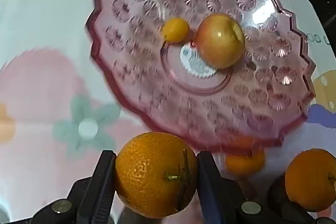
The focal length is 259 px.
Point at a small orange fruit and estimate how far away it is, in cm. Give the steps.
Position in the image: (175, 29)
Endpoints: (161, 30), (190, 30)
Size in pixels = 190 − 161 = 29 px
Actual size ≈ 3.6 cm
Distance from the camera = focal length × actual size / size in pixels = 259 × 3.6 / 29 = 32.2 cm
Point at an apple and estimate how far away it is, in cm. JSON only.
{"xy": [219, 40], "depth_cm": 28.4}
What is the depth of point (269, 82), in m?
0.30
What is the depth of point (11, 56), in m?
0.29
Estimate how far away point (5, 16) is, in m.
0.31
